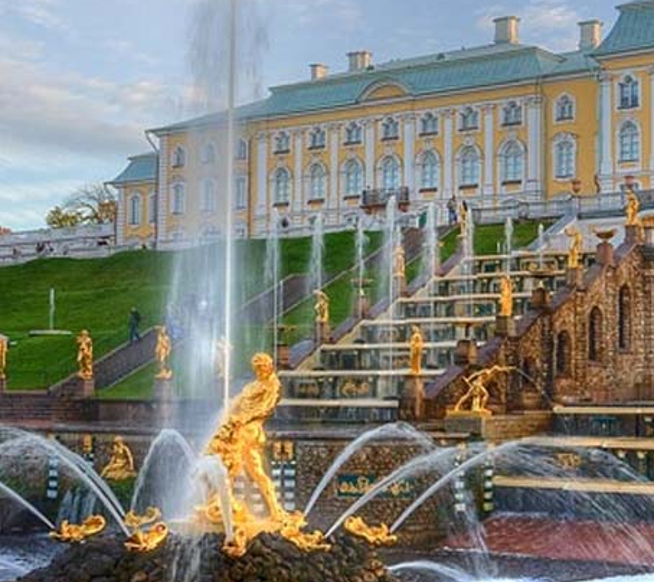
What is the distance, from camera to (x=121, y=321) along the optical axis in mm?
50754

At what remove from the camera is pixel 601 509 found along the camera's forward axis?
981 inches

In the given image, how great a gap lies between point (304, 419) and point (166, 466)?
4.32m

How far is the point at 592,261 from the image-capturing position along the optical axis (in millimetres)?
39258

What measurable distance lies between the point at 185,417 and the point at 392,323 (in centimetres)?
719

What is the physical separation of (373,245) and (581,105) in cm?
1633

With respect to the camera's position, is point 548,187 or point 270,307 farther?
point 548,187

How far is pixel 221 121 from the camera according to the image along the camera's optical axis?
739 inches

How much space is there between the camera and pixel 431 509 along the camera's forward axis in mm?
24950

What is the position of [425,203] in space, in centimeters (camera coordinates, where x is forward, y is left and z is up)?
(7294, -490, 436)

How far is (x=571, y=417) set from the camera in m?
30.4

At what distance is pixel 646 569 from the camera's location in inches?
884

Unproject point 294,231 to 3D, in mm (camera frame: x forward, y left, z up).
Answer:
(72981, 1629, 3002)

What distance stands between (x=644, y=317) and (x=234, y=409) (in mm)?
26296

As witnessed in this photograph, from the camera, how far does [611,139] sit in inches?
2640

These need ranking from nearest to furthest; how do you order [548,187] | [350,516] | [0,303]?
1. [350,516]
2. [0,303]
3. [548,187]

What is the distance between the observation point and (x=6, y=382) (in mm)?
40417

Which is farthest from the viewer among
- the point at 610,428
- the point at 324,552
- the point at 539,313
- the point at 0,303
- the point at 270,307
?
the point at 0,303

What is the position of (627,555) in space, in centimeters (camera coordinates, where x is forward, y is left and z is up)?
(2340, -468, -412)

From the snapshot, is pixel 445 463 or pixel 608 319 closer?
pixel 445 463

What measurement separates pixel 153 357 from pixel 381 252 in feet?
47.3

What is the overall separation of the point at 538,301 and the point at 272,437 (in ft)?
34.5

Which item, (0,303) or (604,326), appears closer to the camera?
(604,326)
